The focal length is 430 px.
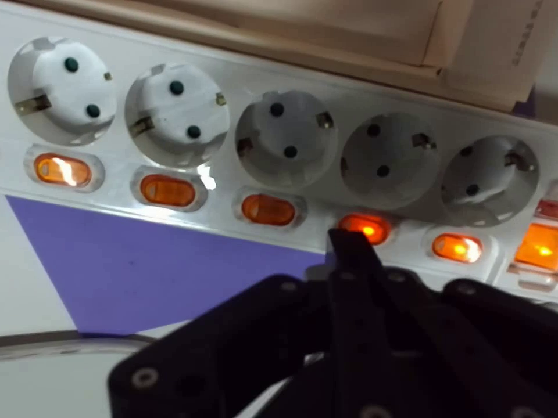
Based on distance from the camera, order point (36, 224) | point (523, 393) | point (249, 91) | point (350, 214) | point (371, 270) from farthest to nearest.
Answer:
point (36, 224) → point (350, 214) → point (249, 91) → point (371, 270) → point (523, 393)

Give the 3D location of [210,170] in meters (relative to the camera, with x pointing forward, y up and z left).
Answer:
(0.171, 0.015, 0.028)

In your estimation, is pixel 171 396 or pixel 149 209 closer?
pixel 171 396

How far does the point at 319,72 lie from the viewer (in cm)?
15.9

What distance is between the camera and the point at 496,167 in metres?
0.18

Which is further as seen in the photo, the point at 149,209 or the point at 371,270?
the point at 149,209

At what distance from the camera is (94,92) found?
16.3cm

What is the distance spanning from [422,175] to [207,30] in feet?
0.34

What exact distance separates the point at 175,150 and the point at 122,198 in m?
0.03

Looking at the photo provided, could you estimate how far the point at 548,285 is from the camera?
0.19 metres

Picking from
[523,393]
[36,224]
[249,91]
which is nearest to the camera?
[523,393]

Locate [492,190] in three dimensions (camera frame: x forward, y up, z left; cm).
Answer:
(18.3, 0.8, -9.1)

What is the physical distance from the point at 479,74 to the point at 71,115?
16.1 centimetres

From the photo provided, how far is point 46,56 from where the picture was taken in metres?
0.16

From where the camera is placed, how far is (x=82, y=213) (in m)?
0.22

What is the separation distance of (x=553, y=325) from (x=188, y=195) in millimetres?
130

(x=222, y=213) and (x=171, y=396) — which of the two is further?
(x=222, y=213)

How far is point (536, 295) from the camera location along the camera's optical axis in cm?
19.2

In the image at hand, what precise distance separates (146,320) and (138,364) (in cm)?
16.2

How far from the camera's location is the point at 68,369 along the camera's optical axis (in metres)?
0.25

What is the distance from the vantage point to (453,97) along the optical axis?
173 mm

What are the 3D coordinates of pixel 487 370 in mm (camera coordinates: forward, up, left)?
(81, -31, -40)

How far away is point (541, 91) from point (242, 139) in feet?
0.47
